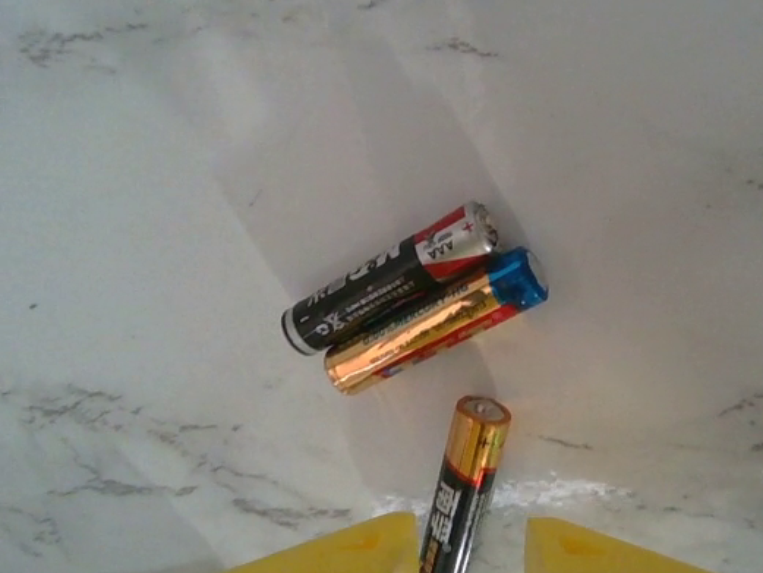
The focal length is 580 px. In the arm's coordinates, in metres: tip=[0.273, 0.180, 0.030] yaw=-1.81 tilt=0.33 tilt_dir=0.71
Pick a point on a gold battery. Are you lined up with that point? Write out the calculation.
Gold battery: at (479, 419)
Going straight down, the gripper lands at: (492, 500)
Gap right in the image ≈ -0.002 m
Gap up in the image ≈ 0.016 m
Image right, in the arm's axes = (cos(yaw), sin(yaw)) = (cos(-1.81), sin(-1.81)) = (-0.237, -0.972)
Image up, in the arm's axes = (-sin(yaw), cos(yaw)) = (0.972, -0.237)
Move = gap right · image right + gap up · image up = -0.002 · (-0.237, -0.972) + 0.016 · (0.972, -0.237) = (0.016, -0.002) m
Target = tip + move = (0.273, 0.180) + (0.016, -0.002) = (0.289, 0.178) m
Length of the move = √(0.016² + (-0.002)²) = 0.016 m
Lined up (within 0.02 m)? 0.016 < 0.02, so yes
